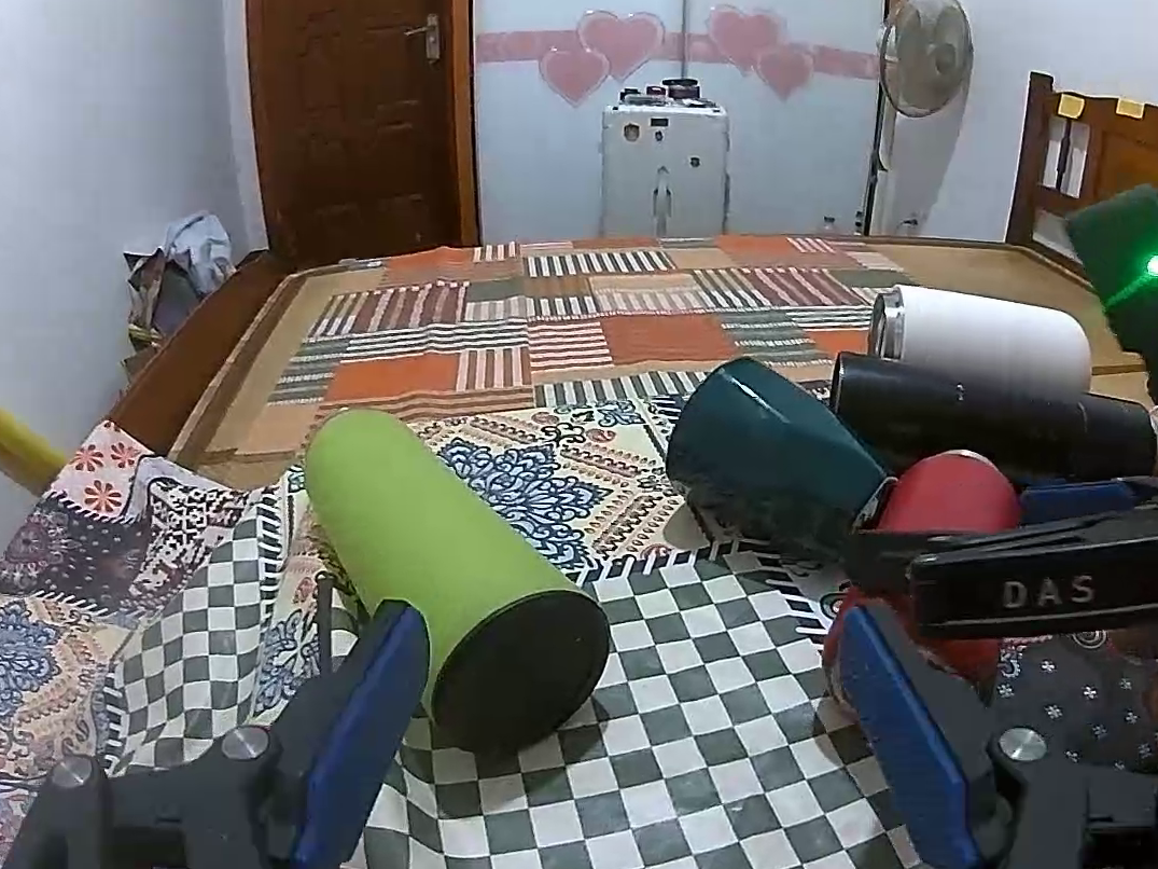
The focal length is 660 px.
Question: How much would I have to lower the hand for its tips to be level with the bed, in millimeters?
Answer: Roughly 98 millimetres.

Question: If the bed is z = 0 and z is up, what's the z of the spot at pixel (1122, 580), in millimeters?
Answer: Roughly 107 millimetres.

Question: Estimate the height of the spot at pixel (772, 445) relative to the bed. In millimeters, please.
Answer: Roughly 55 millimetres.

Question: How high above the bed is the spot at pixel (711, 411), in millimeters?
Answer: Roughly 61 millimetres.

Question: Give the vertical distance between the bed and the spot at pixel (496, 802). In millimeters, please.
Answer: Roughly 0 millimetres.

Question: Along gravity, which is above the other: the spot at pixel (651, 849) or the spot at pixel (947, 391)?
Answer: The spot at pixel (947, 391).

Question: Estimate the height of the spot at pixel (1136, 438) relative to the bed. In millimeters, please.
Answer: Roughly 53 millimetres.

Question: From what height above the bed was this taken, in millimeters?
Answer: Roughly 193 millimetres.

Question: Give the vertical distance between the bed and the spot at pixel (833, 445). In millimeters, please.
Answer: Roughly 57 millimetres.

